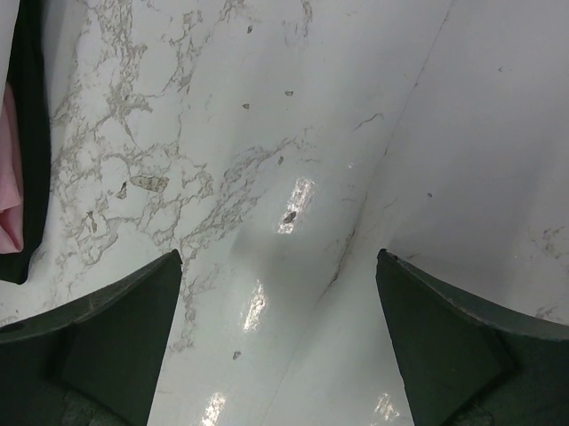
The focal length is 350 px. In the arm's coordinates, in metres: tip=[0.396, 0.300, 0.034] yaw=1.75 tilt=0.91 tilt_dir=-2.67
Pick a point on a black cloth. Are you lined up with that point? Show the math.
Black cloth: pixel (27, 57)
Where the gripper would land if lowered vertically: (292, 256)
Gap right in the picture ≈ -0.172 m
Gap up in the picture ≈ 0.120 m
Picture right, in the arm's axes = (cos(yaw), sin(yaw)) = (cos(1.75), sin(1.75)) = (-0.178, 0.984)
Picture up, in the arm's axes = (-sin(yaw), cos(yaw)) = (-0.984, -0.178)
Move = gap right · picture right + gap up · picture up = -0.172 · (-0.178, 0.984) + 0.120 · (-0.984, -0.178) = (-0.087, -0.191) m
Goal = tip + move = (0.396, 0.300) + (-0.087, -0.191) = (0.309, 0.109) m
Length of the move = √((-0.087)² + (-0.191)²) = 0.210 m
Lined up (within 0.02 m)? 0.210 ≥ 0.02, so no
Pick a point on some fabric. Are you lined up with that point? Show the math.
Fabric: pixel (16, 224)
Where the gripper would land if lowered vertically: (292, 256)
Gap right in the picture ≈ -0.178 m
Gap up in the picture ≈ 0.014 m
Picture right, in the arm's axes = (cos(yaw), sin(yaw)) = (cos(1.75), sin(1.75)) = (-0.178, 0.984)
Picture up, in the arm's axes = (-sin(yaw), cos(yaw)) = (-0.984, -0.178)
Move = gap right · picture right + gap up · picture up = -0.178 · (-0.178, 0.984) + 0.014 · (-0.984, -0.178) = (0.018, -0.178) m
Goal = tip + move = (0.396, 0.300) + (0.018, -0.178) = (0.414, 0.122) m
Length of the move = √(0.018² + (-0.178)²) = 0.179 m
Lined up (within 0.02 m)? 0.179 ≥ 0.02, so no
